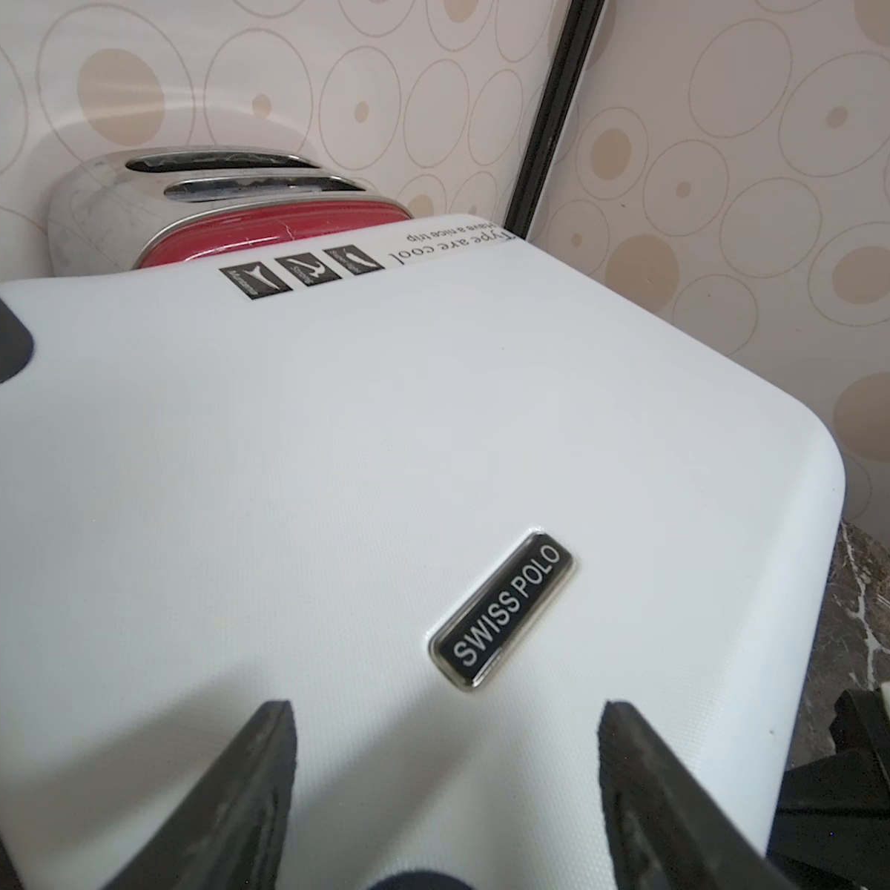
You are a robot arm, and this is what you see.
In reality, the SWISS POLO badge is fifteen millimetres wide.
